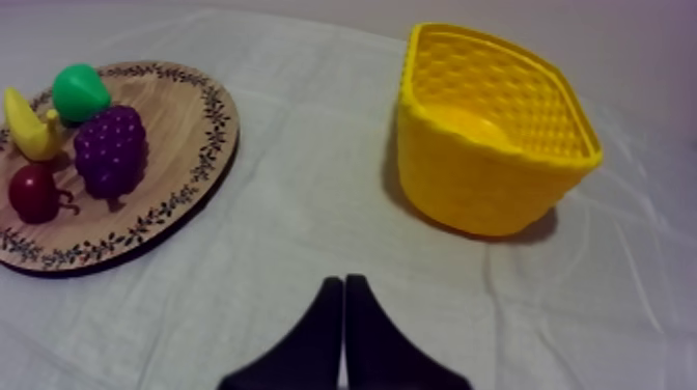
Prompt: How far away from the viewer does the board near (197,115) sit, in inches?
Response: about 15.4 in

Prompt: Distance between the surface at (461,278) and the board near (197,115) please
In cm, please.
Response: about 30.3 cm

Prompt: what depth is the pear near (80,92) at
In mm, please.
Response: about 343 mm

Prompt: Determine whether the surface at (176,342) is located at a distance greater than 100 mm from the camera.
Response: yep

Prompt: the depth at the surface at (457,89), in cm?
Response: about 47.5 cm

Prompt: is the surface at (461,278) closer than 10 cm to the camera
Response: nope

